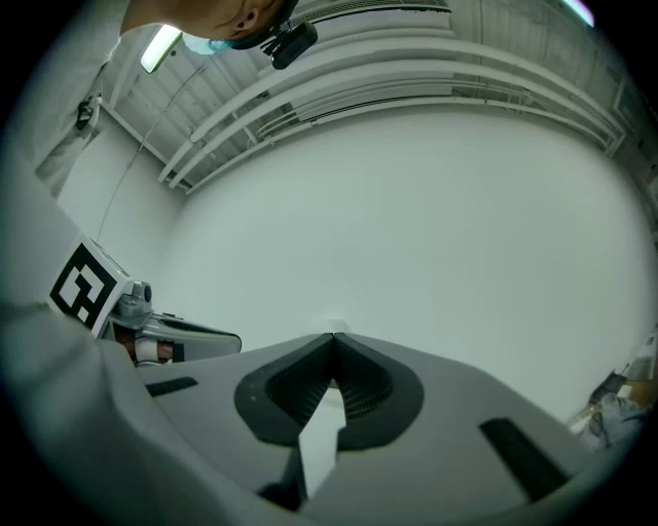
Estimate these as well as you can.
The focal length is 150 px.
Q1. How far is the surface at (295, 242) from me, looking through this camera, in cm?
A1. Close to 64.5 centimeters.

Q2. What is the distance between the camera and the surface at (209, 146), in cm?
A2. 101.9 centimeters.

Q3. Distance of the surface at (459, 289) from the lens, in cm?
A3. The surface at (459, 289) sits about 39.0 centimeters away.

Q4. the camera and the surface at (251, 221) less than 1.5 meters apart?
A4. Yes

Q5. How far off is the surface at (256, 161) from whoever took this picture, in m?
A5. 1.142 meters, roughly.

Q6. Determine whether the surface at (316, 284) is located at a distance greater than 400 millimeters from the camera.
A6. Yes

